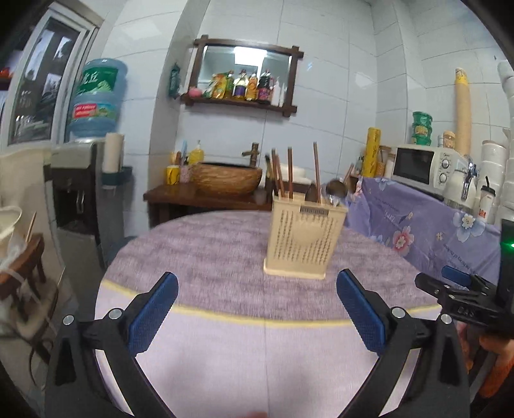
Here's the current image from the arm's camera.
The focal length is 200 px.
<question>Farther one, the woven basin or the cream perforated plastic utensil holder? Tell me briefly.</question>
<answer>The woven basin is the more distant one.</answer>
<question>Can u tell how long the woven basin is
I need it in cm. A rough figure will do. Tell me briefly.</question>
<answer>My estimate is 34 cm.</answer>
